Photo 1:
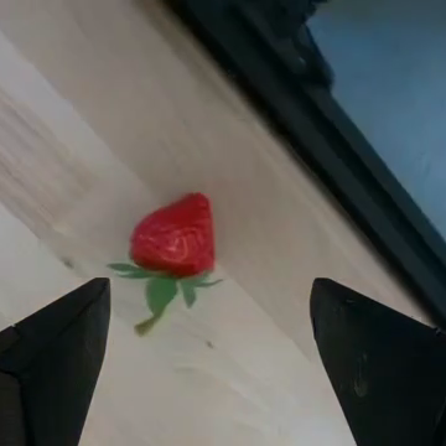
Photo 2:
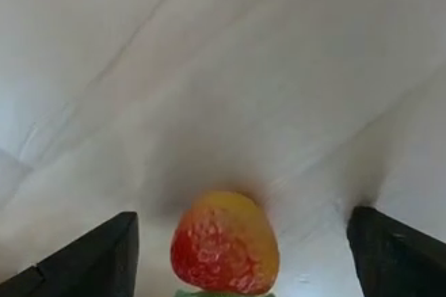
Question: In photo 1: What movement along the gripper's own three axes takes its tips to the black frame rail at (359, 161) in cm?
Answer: Right by 5.8 cm / up by 2.8 cm / forward by 5.2 cm

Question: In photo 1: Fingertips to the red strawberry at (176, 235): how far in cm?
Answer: 3.2 cm

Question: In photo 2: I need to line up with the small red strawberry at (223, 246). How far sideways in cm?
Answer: Left by 0.4 cm

